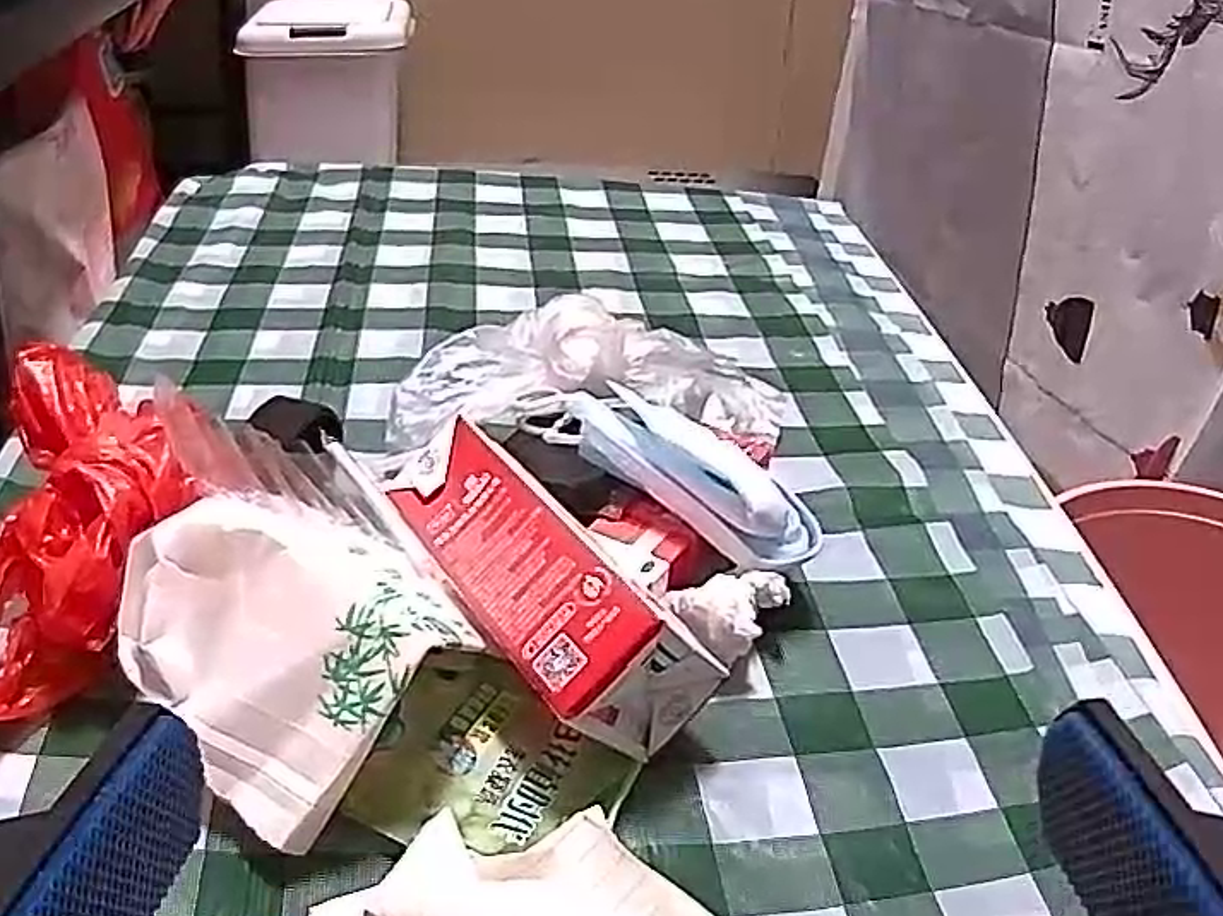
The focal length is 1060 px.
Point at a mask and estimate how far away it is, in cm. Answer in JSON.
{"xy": [703, 471], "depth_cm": 36.3}
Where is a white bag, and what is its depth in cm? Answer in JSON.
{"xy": [266, 651], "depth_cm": 27.1}
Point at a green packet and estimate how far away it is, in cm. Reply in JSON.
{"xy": [489, 779], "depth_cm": 29.2}
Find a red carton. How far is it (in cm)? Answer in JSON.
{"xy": [548, 574], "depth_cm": 30.0}
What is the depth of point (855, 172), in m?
1.318
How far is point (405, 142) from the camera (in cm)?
141.0
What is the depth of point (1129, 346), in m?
0.775
